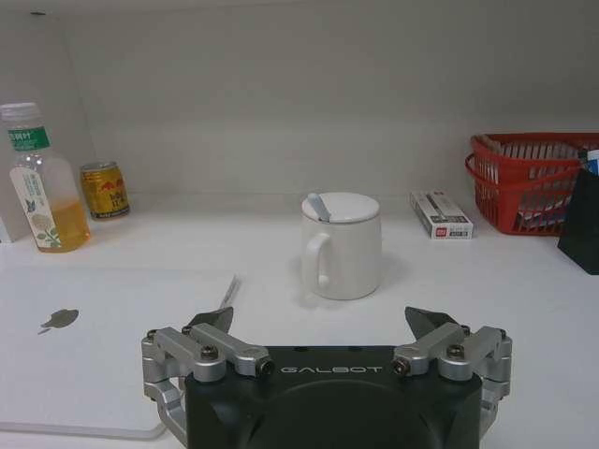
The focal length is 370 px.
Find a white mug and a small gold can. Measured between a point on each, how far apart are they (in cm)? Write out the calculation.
White mug: pixel (342, 257), depth ≈ 38.1 cm
Small gold can: pixel (103, 182), depth ≈ 61.2 cm
Difference across the image ≈ 38.7 cm
Depth difference = 61.2 - 38.1 = 23.1 cm
Distance = √(difference across the image² + depth difference²) = √(38.7² + 23.1²) = 45.1 cm
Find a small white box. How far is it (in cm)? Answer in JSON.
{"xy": [444, 220], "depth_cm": 53.4}
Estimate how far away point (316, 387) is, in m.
0.115
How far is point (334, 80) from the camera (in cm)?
63.0
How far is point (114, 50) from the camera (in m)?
0.658
